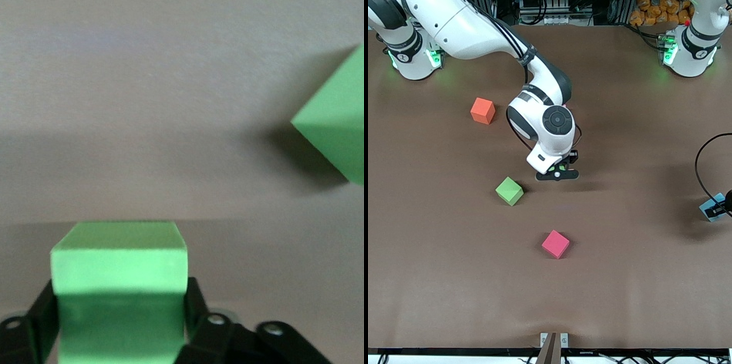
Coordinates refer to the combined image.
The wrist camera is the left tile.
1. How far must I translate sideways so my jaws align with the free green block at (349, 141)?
Right: 10.9 cm
